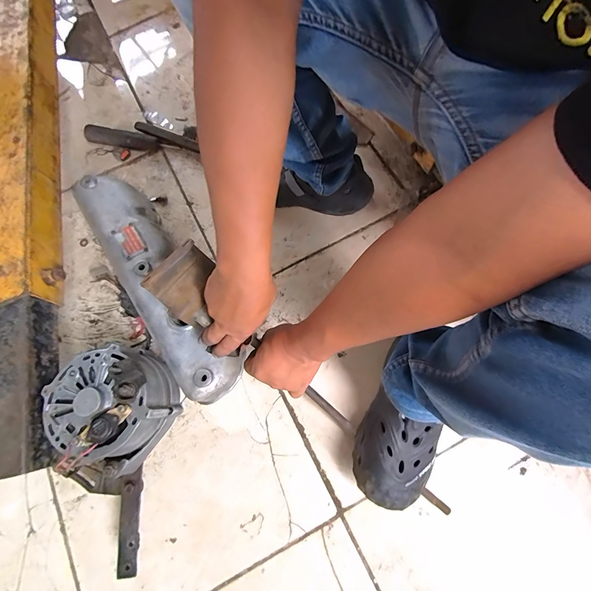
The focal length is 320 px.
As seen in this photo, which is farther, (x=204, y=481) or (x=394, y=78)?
(x=204, y=481)

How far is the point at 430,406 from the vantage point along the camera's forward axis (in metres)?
0.379

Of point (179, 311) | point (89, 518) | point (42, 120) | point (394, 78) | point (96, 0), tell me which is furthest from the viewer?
point (96, 0)

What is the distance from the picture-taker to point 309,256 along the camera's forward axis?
2.046 feet

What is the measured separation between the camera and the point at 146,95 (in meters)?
0.744

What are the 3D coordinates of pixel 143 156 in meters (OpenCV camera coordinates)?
(-0.329, -0.301, 0.700)

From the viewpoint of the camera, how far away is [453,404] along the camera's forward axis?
0.295 m

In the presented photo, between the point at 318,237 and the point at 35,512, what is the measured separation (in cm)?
65.5

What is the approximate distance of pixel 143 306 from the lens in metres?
0.527

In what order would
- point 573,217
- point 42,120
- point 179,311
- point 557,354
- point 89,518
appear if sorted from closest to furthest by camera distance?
1. point 573,217
2. point 557,354
3. point 179,311
4. point 89,518
5. point 42,120

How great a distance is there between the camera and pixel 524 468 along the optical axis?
0.491m

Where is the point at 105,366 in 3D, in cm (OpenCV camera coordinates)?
(-25.2, 9.4, 42.7)

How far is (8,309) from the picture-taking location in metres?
0.448

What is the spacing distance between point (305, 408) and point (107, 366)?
0.305 metres

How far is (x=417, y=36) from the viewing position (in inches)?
11.68

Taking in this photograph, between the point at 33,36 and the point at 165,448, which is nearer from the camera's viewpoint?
the point at 165,448

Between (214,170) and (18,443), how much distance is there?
0.413 metres

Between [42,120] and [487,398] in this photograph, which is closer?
[487,398]

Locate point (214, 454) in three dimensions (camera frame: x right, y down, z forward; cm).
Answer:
(-13.2, 25.8, 52.3)

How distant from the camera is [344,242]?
2.051 ft

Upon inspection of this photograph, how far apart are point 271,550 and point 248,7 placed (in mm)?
623

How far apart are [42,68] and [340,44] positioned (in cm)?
59.8

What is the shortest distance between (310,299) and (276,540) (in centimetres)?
38.1
